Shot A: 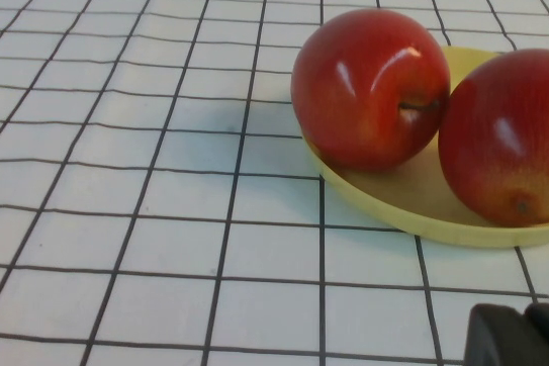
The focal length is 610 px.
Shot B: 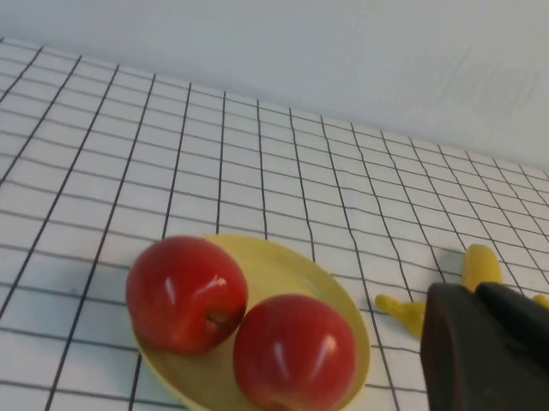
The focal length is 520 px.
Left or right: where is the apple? left
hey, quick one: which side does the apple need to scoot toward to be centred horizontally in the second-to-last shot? left
